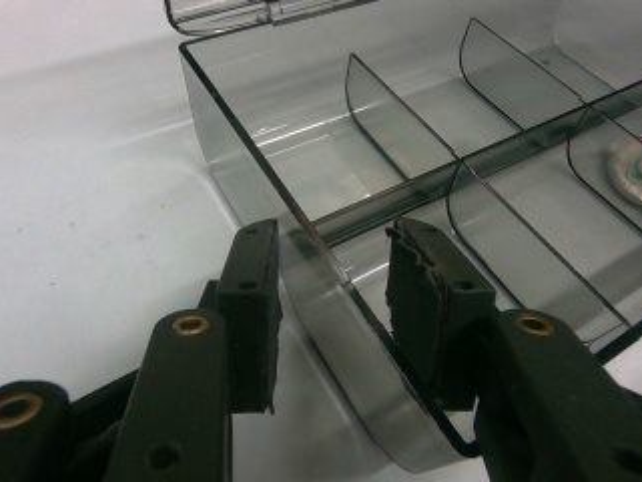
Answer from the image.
1. Distance of pixel (398, 73) from the lens?
~18.5 centimeters
2. Where along the depth axis is pixel (520, 292), counting from the camera?
~13.7 centimeters
3. Pixel (299, 296) and pixel (590, 292): which of them is farther from the lens?
Pixel (590, 292)
